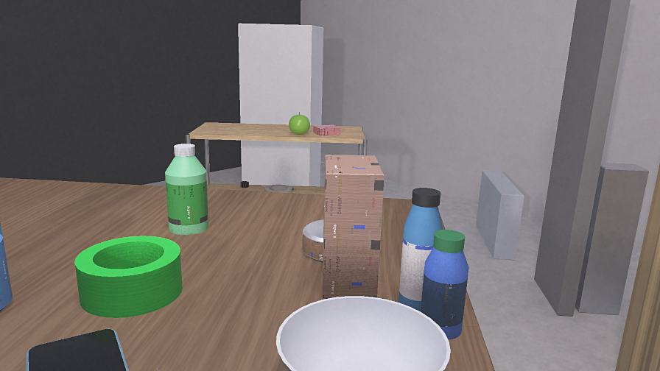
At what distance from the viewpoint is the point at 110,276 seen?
0.525 meters

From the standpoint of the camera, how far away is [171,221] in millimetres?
764

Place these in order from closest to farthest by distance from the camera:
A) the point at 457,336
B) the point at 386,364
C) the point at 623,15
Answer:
the point at 386,364 < the point at 457,336 < the point at 623,15

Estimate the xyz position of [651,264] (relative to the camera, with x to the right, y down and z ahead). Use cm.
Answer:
(107.8, 26.6, 170.3)

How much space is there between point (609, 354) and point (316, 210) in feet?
5.719

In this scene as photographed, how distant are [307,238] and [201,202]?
18.6 centimetres

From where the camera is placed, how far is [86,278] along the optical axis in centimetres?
53.2

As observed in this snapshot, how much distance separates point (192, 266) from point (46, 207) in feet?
1.212

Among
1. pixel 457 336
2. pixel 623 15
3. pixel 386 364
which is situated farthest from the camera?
pixel 623 15

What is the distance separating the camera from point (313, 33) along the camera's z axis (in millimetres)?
2777

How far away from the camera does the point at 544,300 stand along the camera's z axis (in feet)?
8.035

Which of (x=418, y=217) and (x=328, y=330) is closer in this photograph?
(x=328, y=330)

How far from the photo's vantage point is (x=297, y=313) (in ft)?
1.555

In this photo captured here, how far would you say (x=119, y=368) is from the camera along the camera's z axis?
1.458ft

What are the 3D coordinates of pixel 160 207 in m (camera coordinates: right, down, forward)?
(-0.295, 0.038, 0.882)

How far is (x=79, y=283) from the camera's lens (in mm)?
544

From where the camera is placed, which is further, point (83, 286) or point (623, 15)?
point (623, 15)

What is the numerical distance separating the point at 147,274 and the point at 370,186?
25.5 centimetres

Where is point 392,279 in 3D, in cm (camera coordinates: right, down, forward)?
(7.9, 11.8, 64.1)

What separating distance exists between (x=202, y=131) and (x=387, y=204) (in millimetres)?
1218

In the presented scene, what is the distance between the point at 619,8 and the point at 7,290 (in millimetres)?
2162

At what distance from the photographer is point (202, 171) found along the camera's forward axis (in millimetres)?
761
